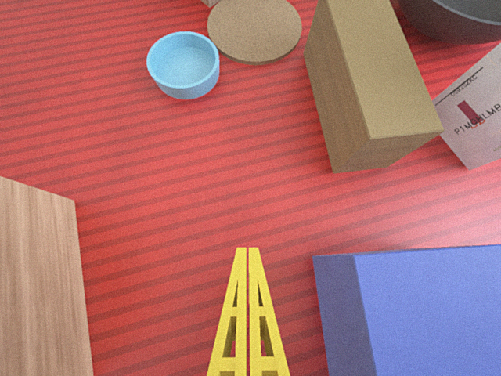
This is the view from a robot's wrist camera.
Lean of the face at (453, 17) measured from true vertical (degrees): 11
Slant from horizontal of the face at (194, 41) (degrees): 85
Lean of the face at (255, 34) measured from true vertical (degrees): 90
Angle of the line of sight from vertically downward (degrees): 17
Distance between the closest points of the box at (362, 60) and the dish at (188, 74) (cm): 7.8
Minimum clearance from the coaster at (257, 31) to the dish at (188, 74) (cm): 0.8
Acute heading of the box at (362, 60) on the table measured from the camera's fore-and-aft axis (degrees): 11
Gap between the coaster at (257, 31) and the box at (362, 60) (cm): 1.0
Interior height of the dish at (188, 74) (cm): 1.2
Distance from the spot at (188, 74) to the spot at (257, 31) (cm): 8.0
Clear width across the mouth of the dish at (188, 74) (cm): 5.4
